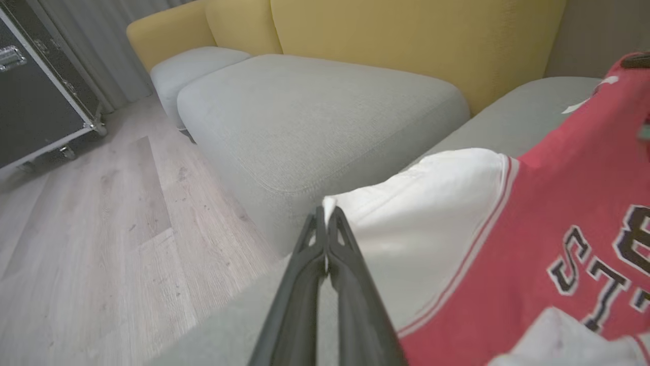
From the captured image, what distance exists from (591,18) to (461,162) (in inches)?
32.80

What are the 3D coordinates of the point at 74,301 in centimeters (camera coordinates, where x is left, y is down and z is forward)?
(82.7, 35.7, 77.3)

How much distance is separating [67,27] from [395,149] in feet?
10.72

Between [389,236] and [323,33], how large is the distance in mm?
1054

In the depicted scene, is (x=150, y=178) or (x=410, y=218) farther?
(x=150, y=178)

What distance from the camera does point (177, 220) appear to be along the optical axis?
968 millimetres

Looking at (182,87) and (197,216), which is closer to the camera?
(197,216)

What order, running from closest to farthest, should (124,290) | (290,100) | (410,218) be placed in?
(410,218) → (290,100) → (124,290)

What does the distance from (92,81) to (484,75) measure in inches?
130.95

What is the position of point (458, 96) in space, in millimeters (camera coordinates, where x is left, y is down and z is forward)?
(-322, -235, 590)

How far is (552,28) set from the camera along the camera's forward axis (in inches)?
23.46

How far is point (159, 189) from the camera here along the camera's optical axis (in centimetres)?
117.2

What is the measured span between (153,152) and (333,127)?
1.46 metres

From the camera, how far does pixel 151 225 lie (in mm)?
980

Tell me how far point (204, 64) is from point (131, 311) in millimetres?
1245

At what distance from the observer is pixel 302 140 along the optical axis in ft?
1.64

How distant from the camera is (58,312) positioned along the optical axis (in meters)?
0.75

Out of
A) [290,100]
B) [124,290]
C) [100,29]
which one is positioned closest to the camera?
[290,100]

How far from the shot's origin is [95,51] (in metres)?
2.26

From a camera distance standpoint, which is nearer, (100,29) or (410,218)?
(410,218)

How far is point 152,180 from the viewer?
1.24 meters

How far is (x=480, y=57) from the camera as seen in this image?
56.9 centimetres

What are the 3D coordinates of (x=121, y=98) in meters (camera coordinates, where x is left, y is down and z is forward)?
(2.160, -1.006, 2.545)
